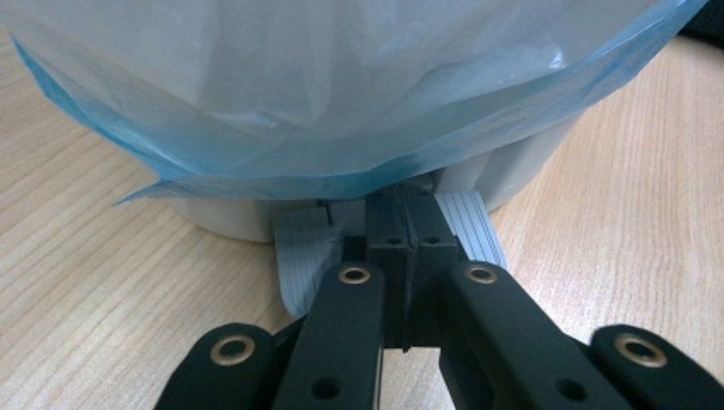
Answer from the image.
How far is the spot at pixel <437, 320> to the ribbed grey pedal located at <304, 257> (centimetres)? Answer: 3.6 cm
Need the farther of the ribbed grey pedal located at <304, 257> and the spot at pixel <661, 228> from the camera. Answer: The spot at pixel <661, 228>
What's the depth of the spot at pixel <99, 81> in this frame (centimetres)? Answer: 6.2 cm
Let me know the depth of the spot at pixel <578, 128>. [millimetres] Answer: 180 mm
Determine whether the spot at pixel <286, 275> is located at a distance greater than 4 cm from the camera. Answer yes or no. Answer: Yes
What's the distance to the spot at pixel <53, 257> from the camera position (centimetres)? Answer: 12.1 cm
